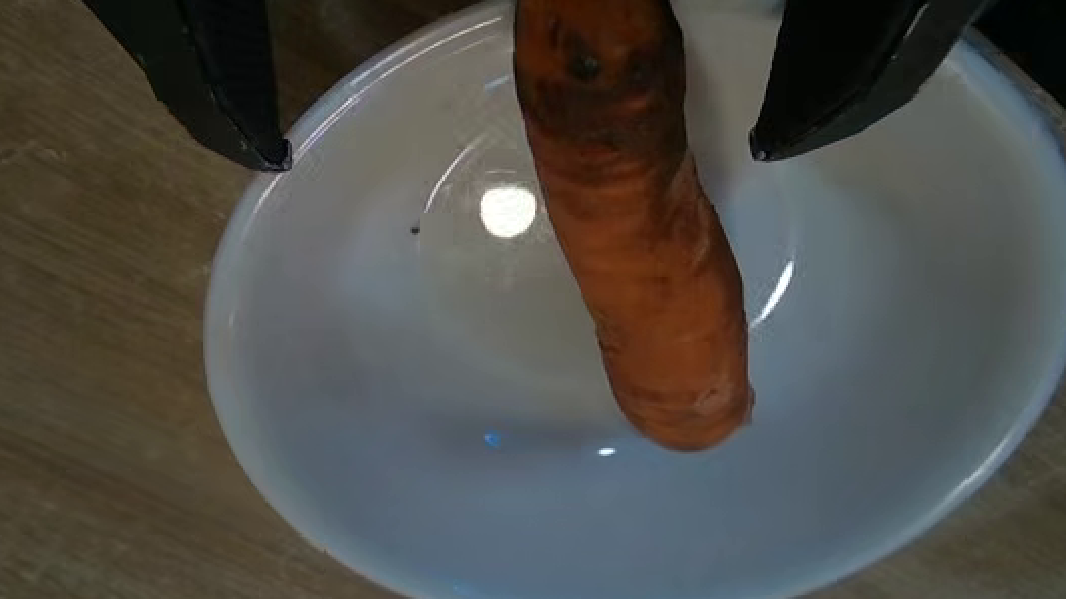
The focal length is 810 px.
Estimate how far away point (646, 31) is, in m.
0.094
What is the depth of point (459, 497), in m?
0.196
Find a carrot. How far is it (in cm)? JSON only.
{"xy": [634, 226], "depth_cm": 11.9}
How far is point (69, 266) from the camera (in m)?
0.196
